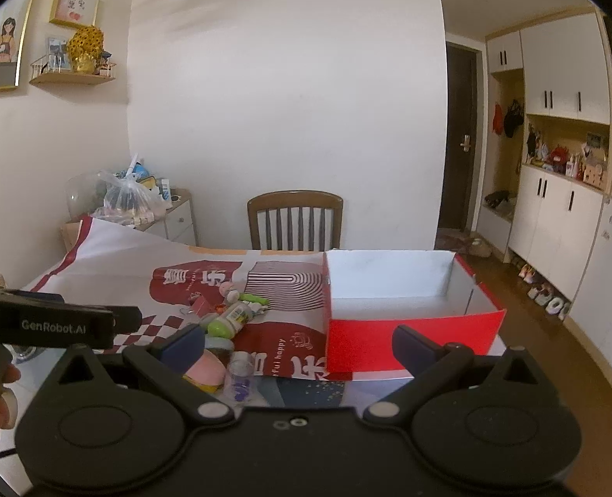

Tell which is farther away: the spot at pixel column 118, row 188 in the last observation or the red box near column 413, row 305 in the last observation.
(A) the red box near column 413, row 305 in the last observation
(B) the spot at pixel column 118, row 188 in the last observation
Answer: (B) the spot at pixel column 118, row 188 in the last observation
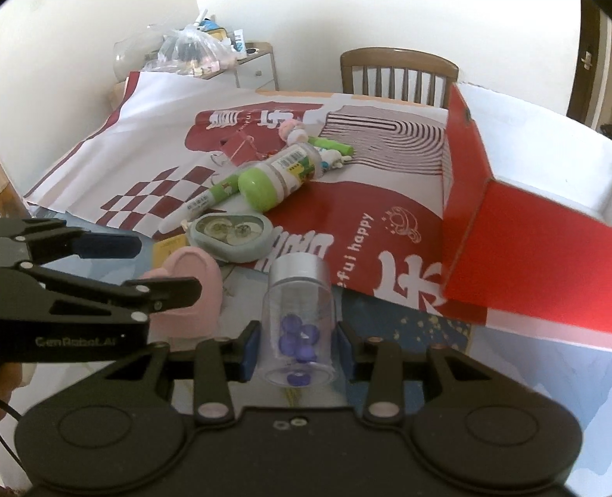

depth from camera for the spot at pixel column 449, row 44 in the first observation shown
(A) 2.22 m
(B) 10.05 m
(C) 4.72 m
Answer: (A) 2.22 m
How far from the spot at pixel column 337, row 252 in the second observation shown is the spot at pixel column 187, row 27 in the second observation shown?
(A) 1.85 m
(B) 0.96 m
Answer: (B) 0.96 m
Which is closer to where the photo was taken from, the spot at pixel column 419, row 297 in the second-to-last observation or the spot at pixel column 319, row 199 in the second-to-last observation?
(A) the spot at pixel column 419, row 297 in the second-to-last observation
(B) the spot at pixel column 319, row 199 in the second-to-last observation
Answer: (A) the spot at pixel column 419, row 297 in the second-to-last observation
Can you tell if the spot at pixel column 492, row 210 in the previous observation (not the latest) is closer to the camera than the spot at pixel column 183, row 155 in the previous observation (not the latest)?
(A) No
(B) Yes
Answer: (A) No
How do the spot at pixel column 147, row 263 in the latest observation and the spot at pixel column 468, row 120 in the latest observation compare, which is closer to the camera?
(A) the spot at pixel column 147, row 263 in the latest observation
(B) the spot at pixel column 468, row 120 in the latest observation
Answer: (B) the spot at pixel column 468, row 120 in the latest observation
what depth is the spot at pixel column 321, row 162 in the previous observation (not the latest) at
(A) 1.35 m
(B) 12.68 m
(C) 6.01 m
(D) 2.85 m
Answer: (A) 1.35 m
